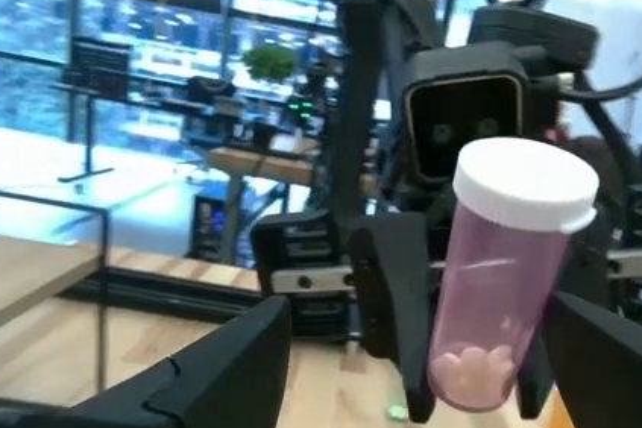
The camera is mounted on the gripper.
Query: At what distance from the camera does the pink bottle located at (525,185) appear? Reply in plain English.
Result: It's 3.6 in away.
Query: How should I move — left/right, up/down — so the gripper aims at the pink bottle located at (525,185)? Reply in plain English.
Result: The offset is 0.7 in to the right and 1.3 in up.
